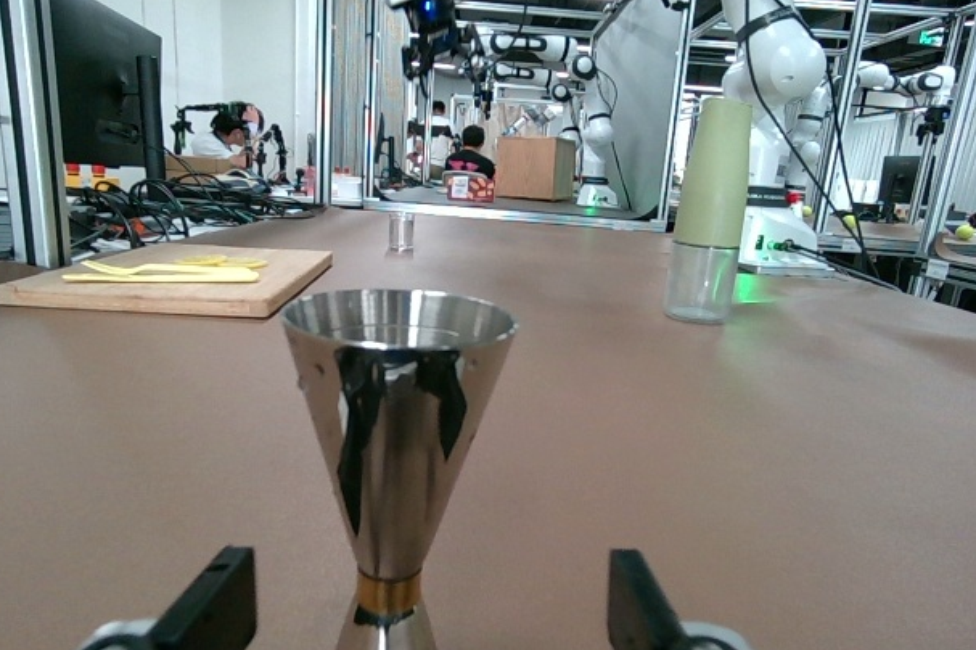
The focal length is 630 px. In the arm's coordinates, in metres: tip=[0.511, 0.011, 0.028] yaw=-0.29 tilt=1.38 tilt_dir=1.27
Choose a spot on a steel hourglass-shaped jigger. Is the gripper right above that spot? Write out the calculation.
Steel hourglass-shaped jigger: at (396, 448)
Where the gripper would land: (432, 630)
Error right in the picture ≈ -0.007 m
Error up in the picture ≈ -0.024 m, after correcting for the viewing angle (in raw pixels, the point is above the landing spot)
Picture right, in the arm's axes = (cos(yaw), sin(yaw)) = (cos(-0.29), sin(-0.29)) = (0.958, -0.286)
Picture up, in the arm's axes = (-sin(yaw), cos(yaw)) = (0.286, 0.958)
Move = error right × picture right + error up × picture up = -0.007 × (0.958, -0.286) + (-0.024) × (0.286, 0.958) = (-0.014, -0.021) m
Target = tip + move = (0.511, 0.011) + (-0.014, -0.021) = (0.497, -0.010) m
Distance to move = √((-0.014)² + (-0.021)²) = 0.025 m
Lined up (within 0.02 m)? 0.025 ≥ 0.02, so no
